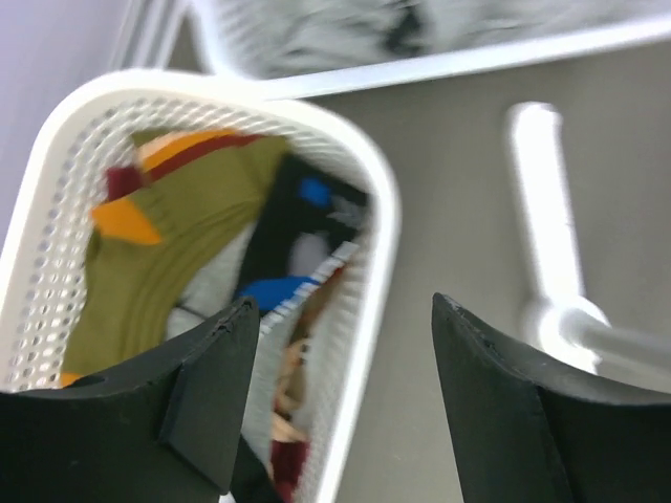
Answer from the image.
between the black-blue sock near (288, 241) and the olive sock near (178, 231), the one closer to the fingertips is the black-blue sock.
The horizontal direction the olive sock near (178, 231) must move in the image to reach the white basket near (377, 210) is right.
